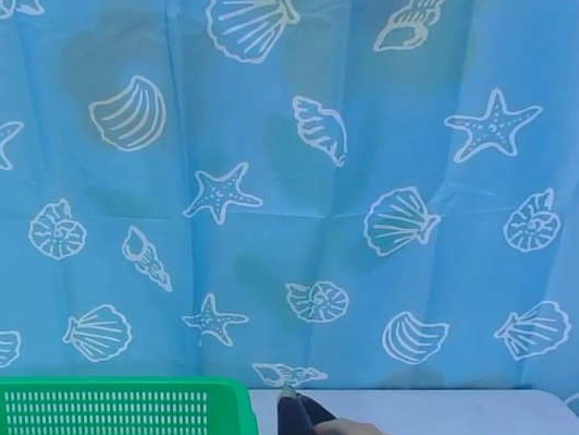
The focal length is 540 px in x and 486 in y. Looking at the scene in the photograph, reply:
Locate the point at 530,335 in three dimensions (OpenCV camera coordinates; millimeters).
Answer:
(325, 183, 833)

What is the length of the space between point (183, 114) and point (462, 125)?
0.33m

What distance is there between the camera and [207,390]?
645 mm

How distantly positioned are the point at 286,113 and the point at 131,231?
25.0cm

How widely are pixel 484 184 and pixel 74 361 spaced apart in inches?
23.49

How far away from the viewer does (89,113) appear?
0.60 m

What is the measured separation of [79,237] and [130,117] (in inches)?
7.52

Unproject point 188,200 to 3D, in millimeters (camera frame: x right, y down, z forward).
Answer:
(-123, -24, 645)

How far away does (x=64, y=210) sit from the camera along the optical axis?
65.0 centimetres

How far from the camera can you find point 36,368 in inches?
28.17

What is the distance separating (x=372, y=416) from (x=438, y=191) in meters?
0.34

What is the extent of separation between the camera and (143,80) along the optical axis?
0.59 metres

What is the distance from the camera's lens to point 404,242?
73.8 centimetres

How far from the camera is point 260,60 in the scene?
61.3 cm

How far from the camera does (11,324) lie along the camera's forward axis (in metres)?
0.68

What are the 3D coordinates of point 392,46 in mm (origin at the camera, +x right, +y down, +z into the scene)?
(107, -206, 633)

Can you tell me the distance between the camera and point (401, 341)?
0.79m
